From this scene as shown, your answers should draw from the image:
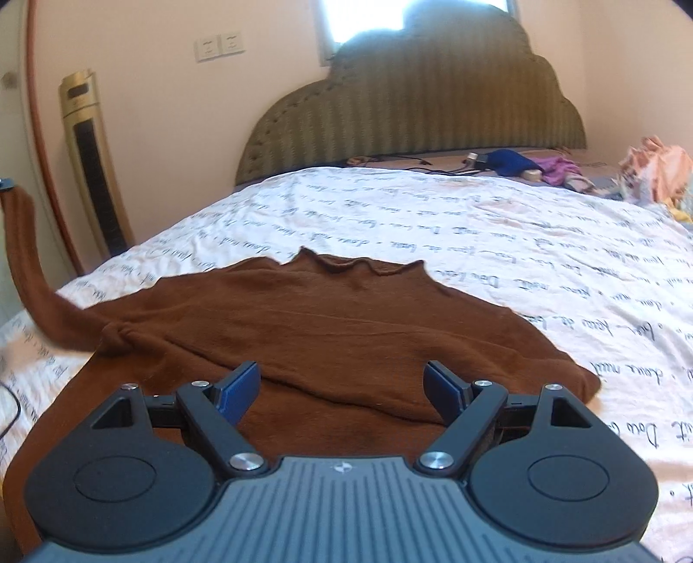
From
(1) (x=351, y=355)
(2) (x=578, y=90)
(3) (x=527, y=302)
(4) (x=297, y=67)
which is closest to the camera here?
(1) (x=351, y=355)

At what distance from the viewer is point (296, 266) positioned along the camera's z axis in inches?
15.77

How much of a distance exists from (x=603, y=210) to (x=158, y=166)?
1.288 meters

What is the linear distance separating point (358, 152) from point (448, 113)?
45.5cm

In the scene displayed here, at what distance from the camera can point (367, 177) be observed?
69.8 centimetres

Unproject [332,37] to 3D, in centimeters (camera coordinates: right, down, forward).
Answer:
(-3.9, -95.6, 95.0)

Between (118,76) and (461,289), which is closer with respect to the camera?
(461,289)

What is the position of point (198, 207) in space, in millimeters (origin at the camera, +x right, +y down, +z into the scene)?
(-529, -303, 1075)

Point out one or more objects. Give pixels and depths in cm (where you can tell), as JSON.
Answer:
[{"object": "raised sleeve", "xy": [26, 259]}, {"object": "brown sweater", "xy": [328, 320], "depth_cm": 30.7}, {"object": "bed", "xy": [541, 242], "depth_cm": 42.4}]

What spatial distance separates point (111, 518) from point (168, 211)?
1208mm

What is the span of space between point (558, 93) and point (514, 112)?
480 millimetres

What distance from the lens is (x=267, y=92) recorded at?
0.974m

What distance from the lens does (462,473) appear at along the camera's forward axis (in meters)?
0.056

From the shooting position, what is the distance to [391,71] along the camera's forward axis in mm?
1028

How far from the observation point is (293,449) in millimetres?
194

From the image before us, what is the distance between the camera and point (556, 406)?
2.98 inches

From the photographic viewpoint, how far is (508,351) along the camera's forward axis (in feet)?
0.799

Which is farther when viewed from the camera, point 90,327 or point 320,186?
point 320,186
